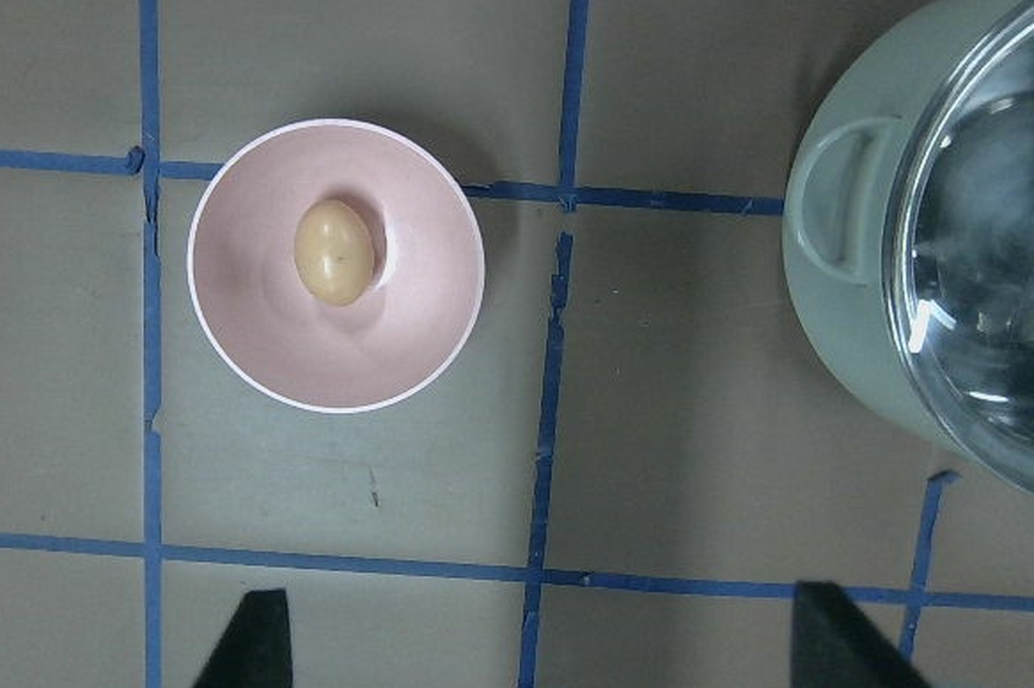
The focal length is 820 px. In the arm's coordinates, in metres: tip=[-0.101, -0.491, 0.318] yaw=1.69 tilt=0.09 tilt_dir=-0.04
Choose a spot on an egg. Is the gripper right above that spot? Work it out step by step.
Egg: at (334, 256)
Where the gripper would land: (500, 304)
Error right in the picture ≈ -0.090 m
Error up in the picture ≈ 0.033 m
Picture right, in the arm's axes = (cos(yaw), sin(yaw)) = (cos(1.69), sin(1.69)) = (-0.119, 0.993)
Picture up, in the arm's axes = (-sin(yaw), cos(yaw)) = (-0.993, -0.119)
Move = error right × picture right + error up × picture up = -0.090 × (-0.119, 0.993) + 0.033 × (-0.993, -0.119) = (-0.022, -0.093) m
New position = tip + move = (-0.101, -0.491) + (-0.022, -0.093) = (-0.123, -0.584) m
Length of the move = √((-0.022)² + (-0.093)²) = 0.096 m
Lined up (within 0.02 m)? 0.096 ≥ 0.02, so no
